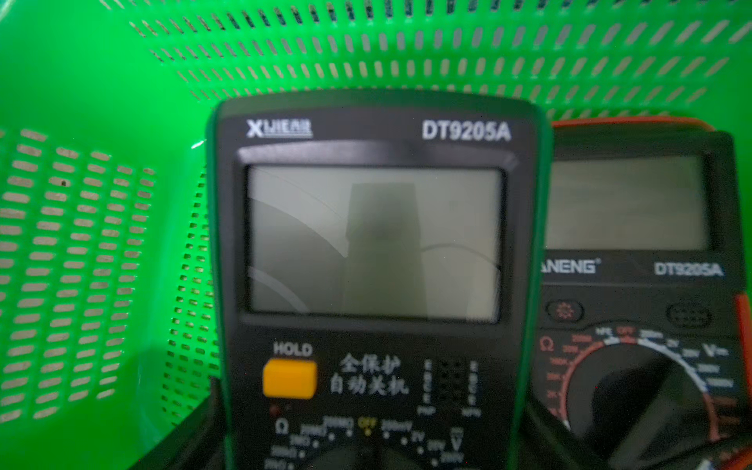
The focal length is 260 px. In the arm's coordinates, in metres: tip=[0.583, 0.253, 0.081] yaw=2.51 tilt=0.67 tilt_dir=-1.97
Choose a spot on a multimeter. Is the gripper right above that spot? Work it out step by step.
Multimeter: pixel (377, 199)
Going straight down, the gripper lands at: (380, 370)
Offset right in the picture ≈ 0.008 m
Offset up in the picture ≈ 0.050 m
Picture right, in the arm's axes = (cos(yaw), sin(yaw)) = (cos(2.51), sin(2.51)) = (-0.807, 0.590)
Picture up, in the arm's axes = (-sin(yaw), cos(yaw)) = (-0.590, -0.807)
Move = offset right · picture right + offset up · picture up = 0.008 · (-0.807, 0.590) + 0.050 · (-0.590, -0.807) = (-0.036, -0.036) m
New position = tip + move = (0.583, 0.253) + (-0.036, -0.036) = (0.547, 0.217) m
Distance to move = √((-0.036)² + (-0.036)²) = 0.051 m
Lined up (within 0.02 m)? 0.051 ≥ 0.02, so no
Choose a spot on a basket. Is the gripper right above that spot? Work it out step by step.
Basket: pixel (118, 75)
Going straight down, the gripper lands at: (380, 370)
Offset right in the picture ≈ -0.135 m
Offset up in the picture ≈ 0.133 m
Picture right, in the arm's axes = (cos(yaw), sin(yaw)) = (cos(2.51), sin(2.51)) = (-0.807, 0.590)
Picture up, in the arm's axes = (-sin(yaw), cos(yaw)) = (-0.590, -0.807)
Move = offset right · picture right + offset up · picture up = -0.135 · (-0.807, 0.590) + 0.133 · (-0.590, -0.807) = (0.030, -0.187) m
New position = tip + move = (0.583, 0.253) + (0.030, -0.187) = (0.613, 0.066) m
Distance to move = √(0.030² + (-0.187)²) = 0.189 m
Lined up (within 0.02 m)? 0.189 ≥ 0.02, so no
